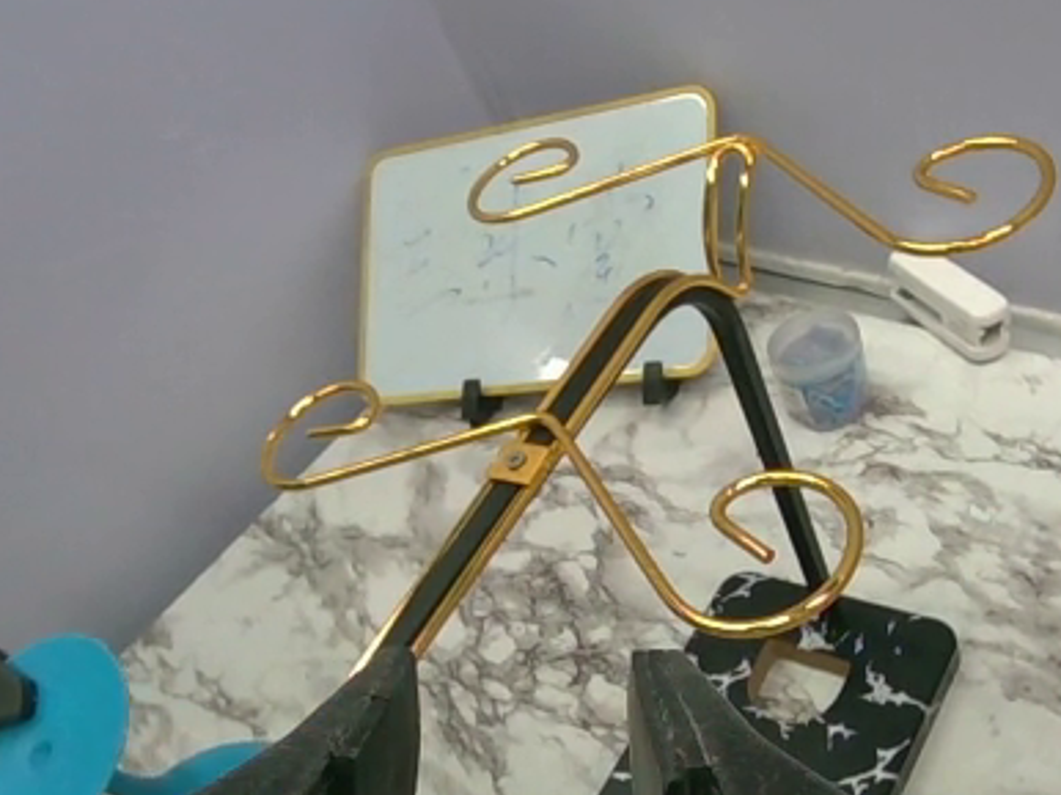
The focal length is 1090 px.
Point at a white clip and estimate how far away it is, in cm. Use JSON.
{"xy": [938, 292], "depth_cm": 69.7}
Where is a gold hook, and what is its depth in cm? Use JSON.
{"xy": [498, 218], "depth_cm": 81.5}
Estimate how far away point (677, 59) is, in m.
0.76
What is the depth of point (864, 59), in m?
0.66
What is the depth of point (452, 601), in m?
0.34
